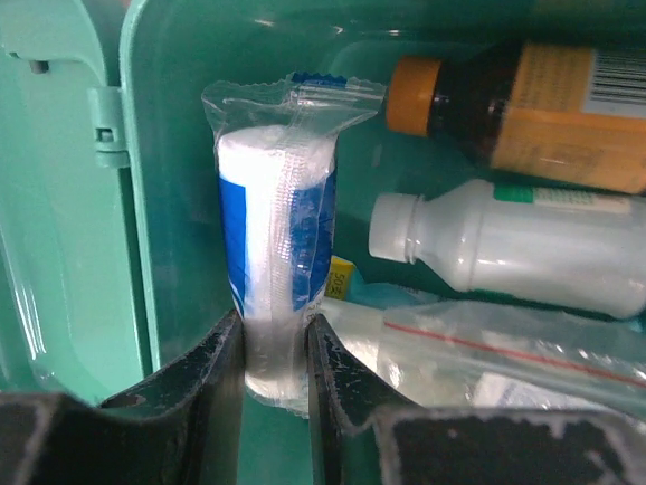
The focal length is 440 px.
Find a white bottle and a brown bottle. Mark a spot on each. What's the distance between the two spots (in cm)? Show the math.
White bottle: at (571, 248), depth ~ 15.0 cm
Brown bottle: at (543, 111), depth ~ 13.5 cm
Gap across the image ~ 4.6 cm
Depth gap = 15.0 - 13.5 = 1.5 cm
Total distance = sqrt(gap across the image**2 + depth gap**2) = sqrt(4.6**2 + 1.5**2) = 4.8 cm
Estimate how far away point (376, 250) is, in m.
0.185
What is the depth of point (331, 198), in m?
0.115
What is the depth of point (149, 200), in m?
0.113
